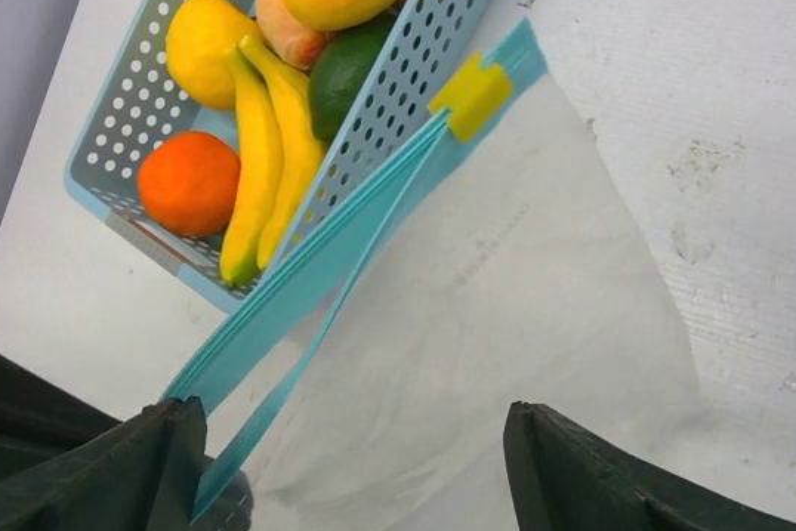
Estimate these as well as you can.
- If you ran np.flipud on the photo, which side would the basket @ (145, 111) appear on, right or left?
- Left
- In image coordinates where x increases rightward, what sign, negative or positive, does the horizontal displacement from the food @ (341, 71) to the orange @ (188, 172) have?
- Negative
- From the viewpoint of someone facing the lens, which side is the food @ (341, 71) on when compared to the orange @ (188, 172), left or right?
- Left
